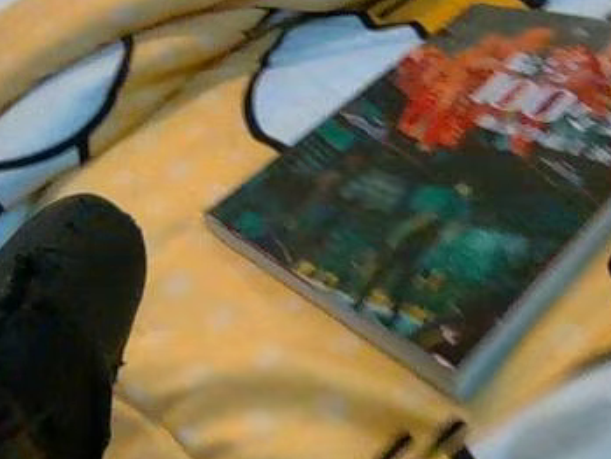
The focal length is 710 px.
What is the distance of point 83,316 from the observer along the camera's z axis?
8.1cm

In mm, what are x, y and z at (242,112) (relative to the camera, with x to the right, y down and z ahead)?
(-32, -58, 355)

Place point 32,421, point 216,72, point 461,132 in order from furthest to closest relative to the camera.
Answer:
point 216,72
point 461,132
point 32,421

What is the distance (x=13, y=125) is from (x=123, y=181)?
0.064 metres

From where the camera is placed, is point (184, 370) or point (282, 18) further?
point (282, 18)

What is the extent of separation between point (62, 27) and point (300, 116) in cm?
12.9

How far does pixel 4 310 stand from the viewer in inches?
2.77

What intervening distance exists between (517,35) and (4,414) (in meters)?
0.332

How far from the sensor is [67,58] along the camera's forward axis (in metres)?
0.356

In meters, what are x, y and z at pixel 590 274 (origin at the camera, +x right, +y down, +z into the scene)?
(0.097, 0.015, 0.240)

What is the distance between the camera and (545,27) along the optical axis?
347mm

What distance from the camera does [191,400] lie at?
253mm

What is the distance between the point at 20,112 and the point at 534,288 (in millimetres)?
255

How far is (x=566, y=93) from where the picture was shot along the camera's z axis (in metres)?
0.310

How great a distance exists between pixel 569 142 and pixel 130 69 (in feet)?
0.691

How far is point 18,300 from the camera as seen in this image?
0.072 meters

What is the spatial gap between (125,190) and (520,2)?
0.231 m

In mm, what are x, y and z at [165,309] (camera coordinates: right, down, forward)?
(-54, 31, 281)

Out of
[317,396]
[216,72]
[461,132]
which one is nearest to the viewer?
[317,396]

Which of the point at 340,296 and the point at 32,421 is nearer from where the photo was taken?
the point at 32,421

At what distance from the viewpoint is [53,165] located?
34.3 centimetres

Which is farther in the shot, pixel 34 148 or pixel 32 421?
pixel 34 148

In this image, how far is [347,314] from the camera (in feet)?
0.835
